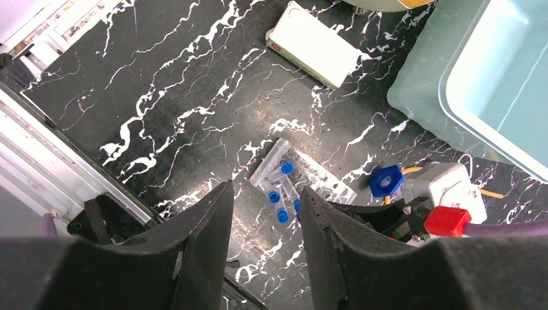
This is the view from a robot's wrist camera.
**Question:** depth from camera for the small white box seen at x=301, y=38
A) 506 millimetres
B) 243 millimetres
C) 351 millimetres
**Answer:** C

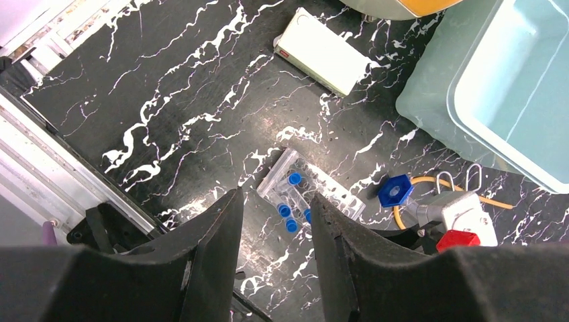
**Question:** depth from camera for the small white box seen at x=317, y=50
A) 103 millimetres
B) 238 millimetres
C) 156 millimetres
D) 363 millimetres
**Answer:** D

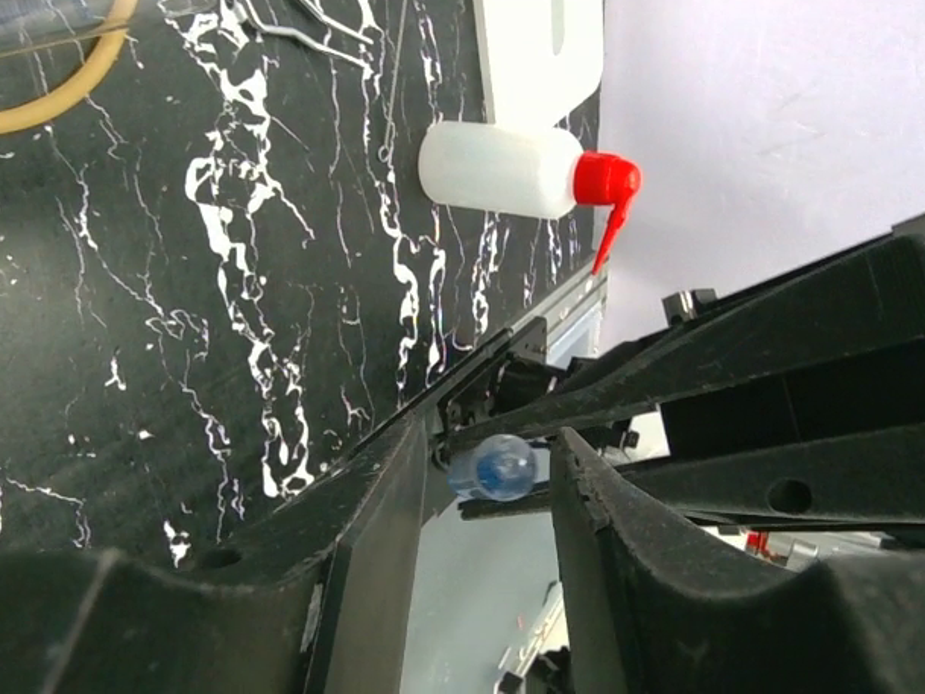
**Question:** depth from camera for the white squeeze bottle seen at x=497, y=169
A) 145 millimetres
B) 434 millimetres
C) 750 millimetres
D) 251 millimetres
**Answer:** B

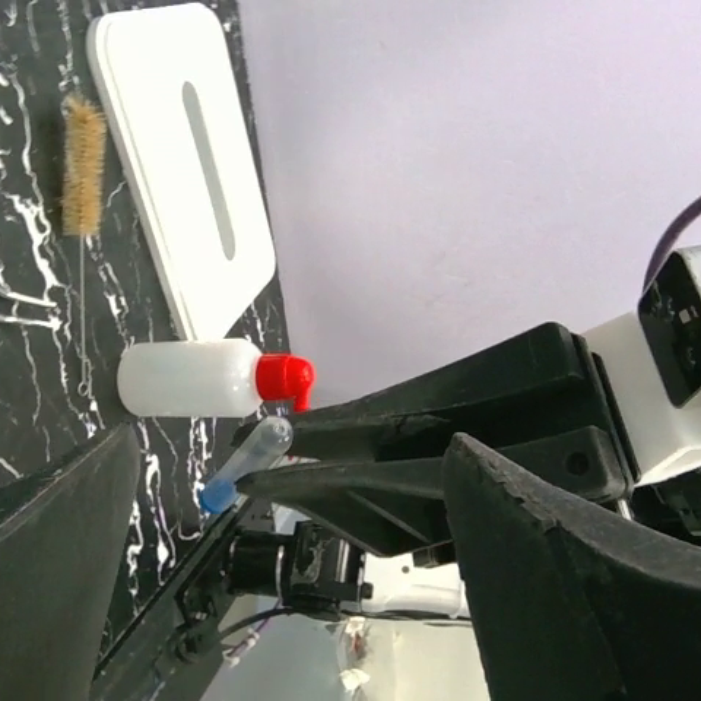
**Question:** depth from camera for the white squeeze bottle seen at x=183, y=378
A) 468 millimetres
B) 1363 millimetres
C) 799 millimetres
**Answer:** A

